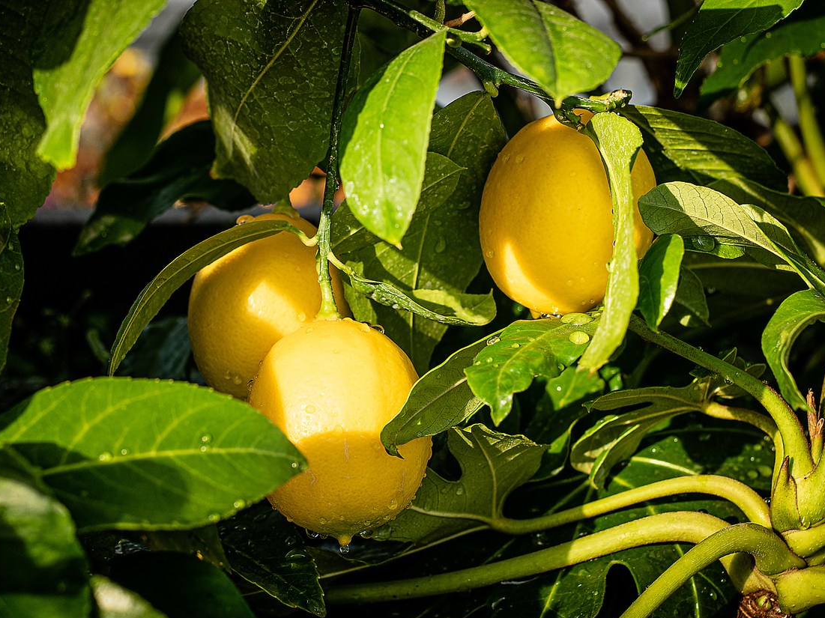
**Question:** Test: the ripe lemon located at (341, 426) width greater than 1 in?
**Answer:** yes

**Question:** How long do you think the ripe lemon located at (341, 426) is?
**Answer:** 0.074 m

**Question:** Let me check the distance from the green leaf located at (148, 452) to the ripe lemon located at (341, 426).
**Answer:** 0.073 m

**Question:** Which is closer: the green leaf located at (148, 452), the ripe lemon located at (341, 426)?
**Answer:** the green leaf

